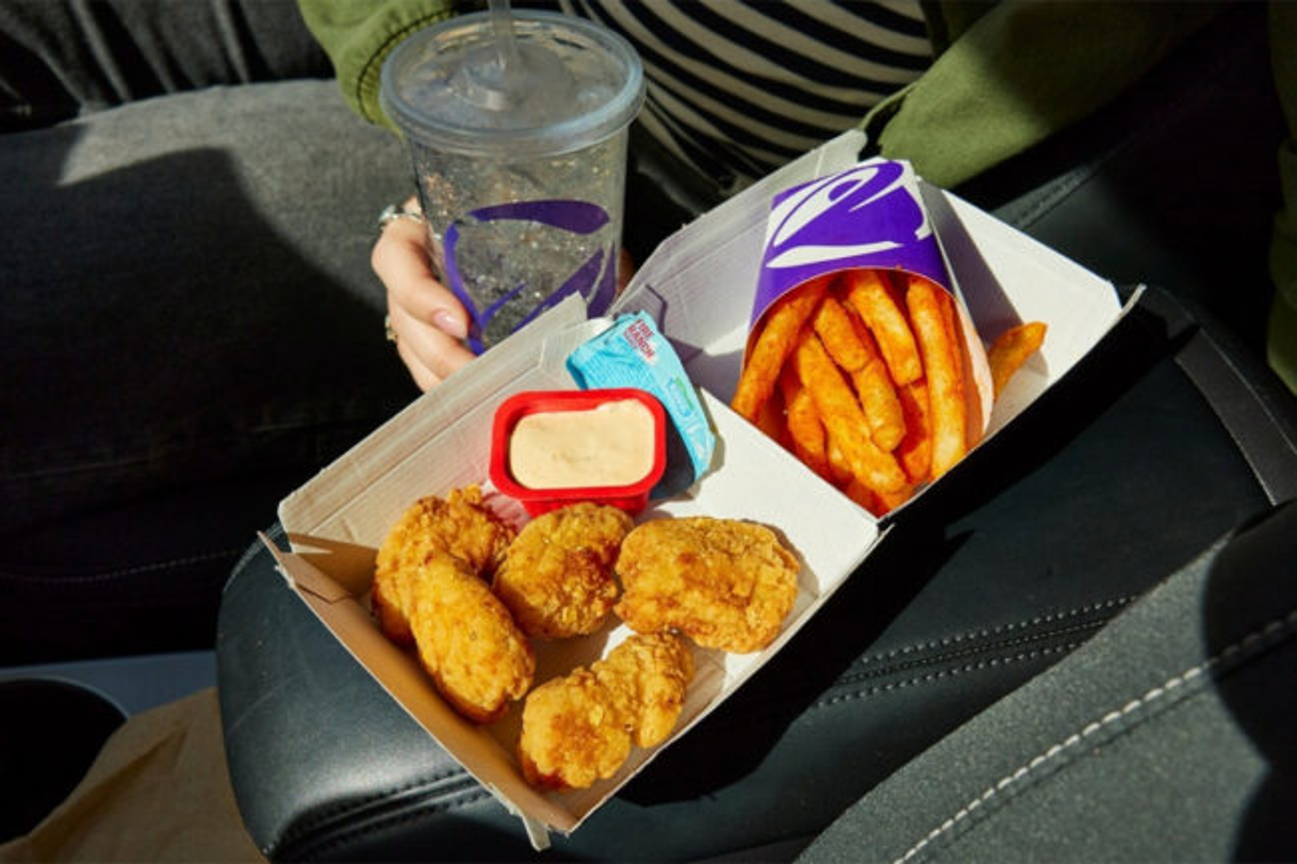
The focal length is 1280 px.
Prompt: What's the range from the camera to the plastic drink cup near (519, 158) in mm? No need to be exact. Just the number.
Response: 442

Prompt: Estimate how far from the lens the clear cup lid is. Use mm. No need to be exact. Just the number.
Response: 448

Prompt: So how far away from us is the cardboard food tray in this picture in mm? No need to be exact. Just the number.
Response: 471

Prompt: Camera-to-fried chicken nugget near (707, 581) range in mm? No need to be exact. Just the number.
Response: 429

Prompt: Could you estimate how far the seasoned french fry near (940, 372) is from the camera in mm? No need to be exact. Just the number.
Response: 450

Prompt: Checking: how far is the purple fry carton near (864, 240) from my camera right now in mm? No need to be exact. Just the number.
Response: 463

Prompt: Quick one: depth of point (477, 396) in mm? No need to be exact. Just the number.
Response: 463

